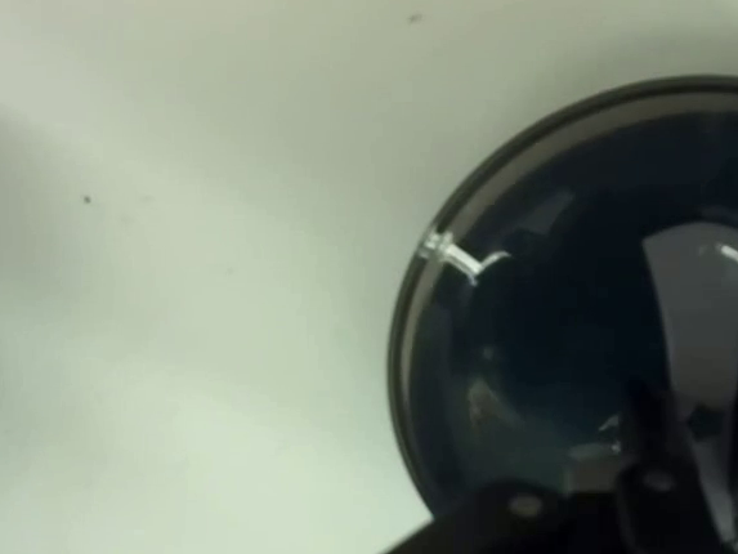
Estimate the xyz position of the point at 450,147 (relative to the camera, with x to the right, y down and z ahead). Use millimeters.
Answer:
(17, -27, 201)

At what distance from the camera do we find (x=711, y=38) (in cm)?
18.5

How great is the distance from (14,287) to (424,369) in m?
0.10

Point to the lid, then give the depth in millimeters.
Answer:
(541, 304), 177 millimeters

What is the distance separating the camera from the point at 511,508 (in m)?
0.12

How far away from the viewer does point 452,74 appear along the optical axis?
19.8cm

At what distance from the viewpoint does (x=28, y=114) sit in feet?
0.72

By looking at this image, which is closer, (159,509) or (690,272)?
(690,272)

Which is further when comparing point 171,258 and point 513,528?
point 171,258

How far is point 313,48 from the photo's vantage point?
20.4cm

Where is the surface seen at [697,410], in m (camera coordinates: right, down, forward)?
(0.058, 0.023, 0.159)

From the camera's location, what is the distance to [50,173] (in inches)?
8.71

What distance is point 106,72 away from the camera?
0.21m

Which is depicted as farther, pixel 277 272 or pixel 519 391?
pixel 277 272

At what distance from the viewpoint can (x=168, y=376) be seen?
22.4 centimetres

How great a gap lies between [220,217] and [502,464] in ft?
0.27

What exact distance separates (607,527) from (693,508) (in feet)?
0.04

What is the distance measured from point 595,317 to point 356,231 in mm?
59
